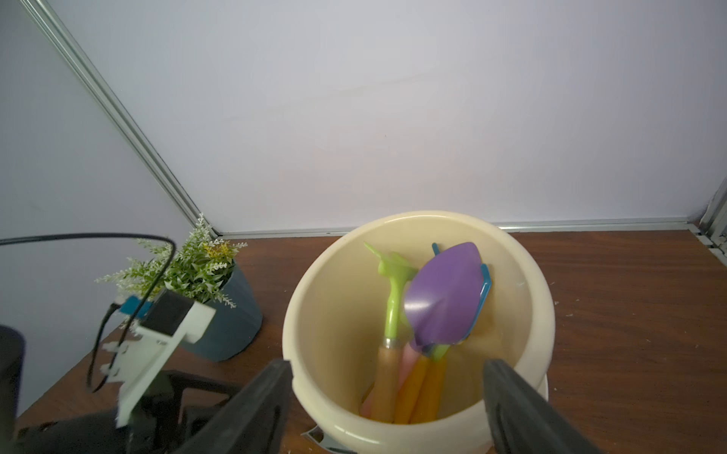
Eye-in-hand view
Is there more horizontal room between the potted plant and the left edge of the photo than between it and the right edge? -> No.
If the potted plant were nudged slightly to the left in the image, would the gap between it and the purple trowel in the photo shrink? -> No.
